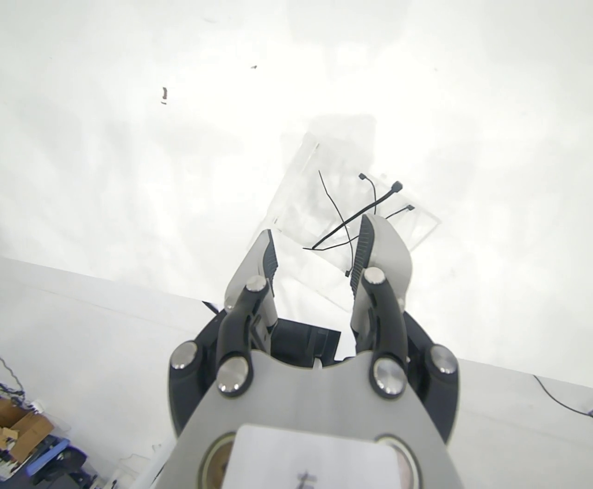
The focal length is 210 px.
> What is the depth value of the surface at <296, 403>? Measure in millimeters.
roughly 54 millimeters
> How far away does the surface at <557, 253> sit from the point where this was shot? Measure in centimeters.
roughly 16 centimeters
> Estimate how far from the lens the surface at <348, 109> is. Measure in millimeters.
roughly 143 millimeters
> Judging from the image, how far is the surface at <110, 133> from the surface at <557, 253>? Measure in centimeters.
roughly 38 centimeters
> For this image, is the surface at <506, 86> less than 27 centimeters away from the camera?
yes
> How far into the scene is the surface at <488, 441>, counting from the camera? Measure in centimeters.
roughly 132 centimeters
